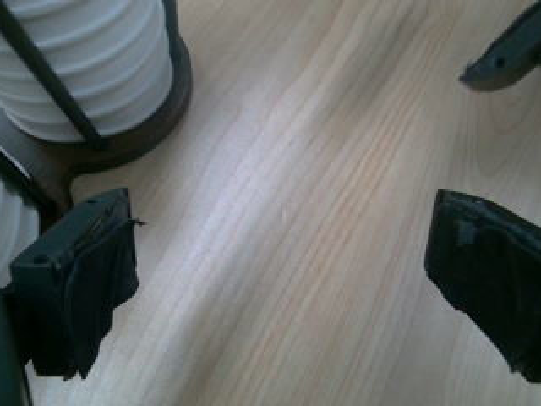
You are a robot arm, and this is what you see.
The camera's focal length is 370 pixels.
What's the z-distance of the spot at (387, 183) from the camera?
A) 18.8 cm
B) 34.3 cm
A
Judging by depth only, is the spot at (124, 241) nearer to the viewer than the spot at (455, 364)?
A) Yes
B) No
A
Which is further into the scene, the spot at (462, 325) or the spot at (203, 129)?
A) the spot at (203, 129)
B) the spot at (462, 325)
A
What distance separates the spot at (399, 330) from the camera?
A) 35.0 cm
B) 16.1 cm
B
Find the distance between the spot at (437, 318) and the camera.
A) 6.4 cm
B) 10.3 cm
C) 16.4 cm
C
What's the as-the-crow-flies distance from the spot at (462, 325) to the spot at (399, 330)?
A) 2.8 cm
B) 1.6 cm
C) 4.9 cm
A
